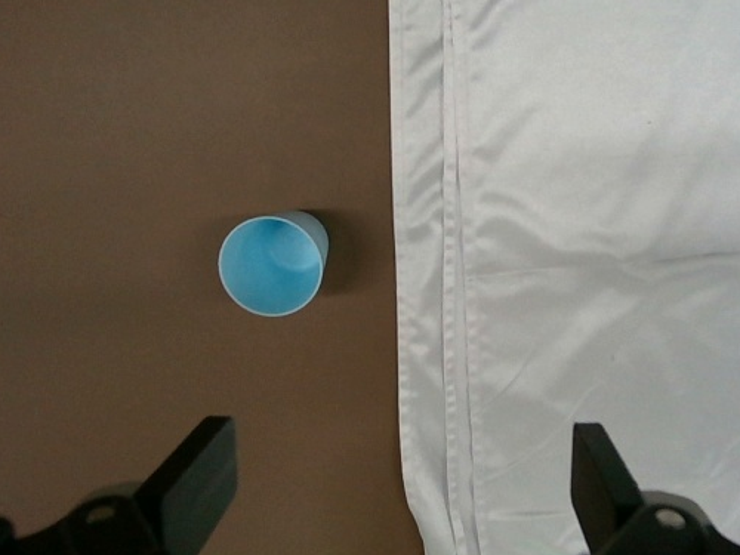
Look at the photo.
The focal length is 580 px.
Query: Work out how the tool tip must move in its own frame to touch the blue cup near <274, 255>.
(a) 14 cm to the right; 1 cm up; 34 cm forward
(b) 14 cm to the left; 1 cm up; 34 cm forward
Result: b
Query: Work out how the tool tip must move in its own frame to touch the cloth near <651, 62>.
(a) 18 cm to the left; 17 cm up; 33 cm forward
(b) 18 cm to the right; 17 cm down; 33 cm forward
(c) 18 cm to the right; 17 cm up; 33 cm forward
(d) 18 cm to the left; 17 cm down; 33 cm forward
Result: c
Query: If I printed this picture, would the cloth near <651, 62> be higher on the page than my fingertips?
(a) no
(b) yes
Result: b
